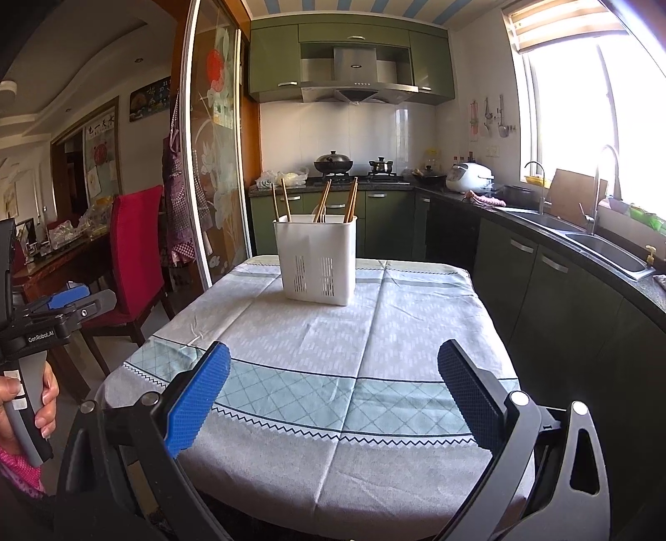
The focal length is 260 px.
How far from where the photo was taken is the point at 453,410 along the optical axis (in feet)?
0.817

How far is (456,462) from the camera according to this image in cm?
18.6

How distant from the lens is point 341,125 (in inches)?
83.23

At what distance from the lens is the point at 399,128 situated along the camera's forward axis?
2.141m

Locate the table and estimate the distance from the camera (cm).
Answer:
[291,470], 19.6 cm

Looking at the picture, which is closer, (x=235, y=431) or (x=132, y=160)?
(x=235, y=431)

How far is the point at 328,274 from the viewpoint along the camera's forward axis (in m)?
0.459

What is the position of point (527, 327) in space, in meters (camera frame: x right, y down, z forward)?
(0.747, 0.201, 0.750)

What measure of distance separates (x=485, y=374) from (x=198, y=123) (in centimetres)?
135.2

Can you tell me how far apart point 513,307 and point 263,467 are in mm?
1046

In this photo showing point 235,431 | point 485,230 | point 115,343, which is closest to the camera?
point 235,431

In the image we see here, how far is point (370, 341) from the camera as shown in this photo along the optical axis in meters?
0.380

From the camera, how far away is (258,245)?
199.0 centimetres

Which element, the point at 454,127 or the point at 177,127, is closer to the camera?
the point at 177,127

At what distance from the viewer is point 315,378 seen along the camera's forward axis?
31.8 centimetres

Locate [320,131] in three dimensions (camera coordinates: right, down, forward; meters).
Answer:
(-0.097, -1.337, 2.126)

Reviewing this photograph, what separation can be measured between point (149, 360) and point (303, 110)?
2391 mm

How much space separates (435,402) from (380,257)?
1.877 metres
